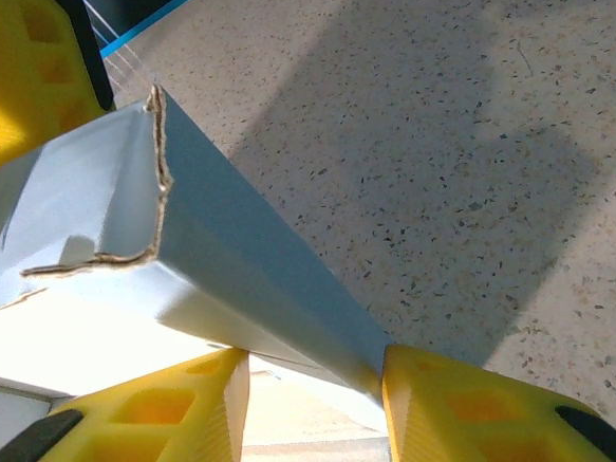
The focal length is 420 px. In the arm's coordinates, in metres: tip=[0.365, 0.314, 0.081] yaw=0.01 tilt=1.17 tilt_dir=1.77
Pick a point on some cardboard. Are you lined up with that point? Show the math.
Cardboard: at (129, 247)
Spot straight below the gripper: (314, 366)
Error right in the image: about -0.003 m
Error up in the image: about 0.000 m
Image right, in the arm's axes = (cos(yaw), sin(yaw)) = (cos(0.01), sin(0.01)) = (1.000, 0.010)
Image up, in the arm's axes = (-sin(yaw), cos(yaw)) = (-0.010, 1.000)
Move = error right * image right + error up * image up = -0.003 * (1.000, 0.010) + 0.000 * (-0.010, 1.000) = (-0.003, 0.000) m
New position = tip + move = (0.365, 0.314) + (-0.003, 0.000) = (0.362, 0.314) m
Distance to move = sqrt((-0.003)^2 + 0.000^2) = 0.003 m
Lined up (within 0.02 m)? 0.003 < 0.02, so yes
